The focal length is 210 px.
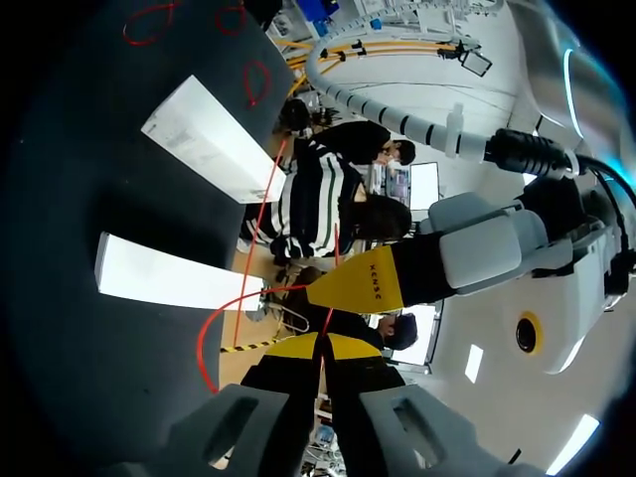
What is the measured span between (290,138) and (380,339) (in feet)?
6.277

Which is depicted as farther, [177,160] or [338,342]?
[177,160]

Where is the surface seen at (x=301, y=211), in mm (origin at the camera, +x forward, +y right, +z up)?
(763, -81, 119)

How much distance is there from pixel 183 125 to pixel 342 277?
0.910 feet

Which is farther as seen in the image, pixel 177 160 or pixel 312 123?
pixel 312 123

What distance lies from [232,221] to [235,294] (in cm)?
18.4

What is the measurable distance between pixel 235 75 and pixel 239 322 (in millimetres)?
1574

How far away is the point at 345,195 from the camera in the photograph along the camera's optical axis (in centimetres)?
76.7

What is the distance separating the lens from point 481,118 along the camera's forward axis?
1.821 m

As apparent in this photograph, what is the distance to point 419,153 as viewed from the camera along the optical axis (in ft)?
9.674

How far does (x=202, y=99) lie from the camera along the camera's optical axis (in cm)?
19.6

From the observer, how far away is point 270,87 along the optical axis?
45.5 centimetres

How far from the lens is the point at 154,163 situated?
23.6 centimetres

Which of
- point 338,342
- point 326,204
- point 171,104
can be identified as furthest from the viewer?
point 326,204

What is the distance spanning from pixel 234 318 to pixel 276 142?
5.011 ft

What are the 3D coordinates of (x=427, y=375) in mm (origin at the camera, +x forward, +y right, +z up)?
(3510, 2286, -2891)

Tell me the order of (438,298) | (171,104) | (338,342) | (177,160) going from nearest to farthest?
(438,298) → (338,342) → (171,104) → (177,160)

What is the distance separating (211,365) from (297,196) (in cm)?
62.0

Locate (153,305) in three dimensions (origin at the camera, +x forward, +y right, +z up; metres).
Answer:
(0.253, -0.285, -0.104)

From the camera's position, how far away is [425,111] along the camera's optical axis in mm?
2093

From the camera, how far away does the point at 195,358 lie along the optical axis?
326 mm

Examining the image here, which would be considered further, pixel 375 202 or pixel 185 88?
pixel 375 202

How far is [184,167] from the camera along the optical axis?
0.961ft
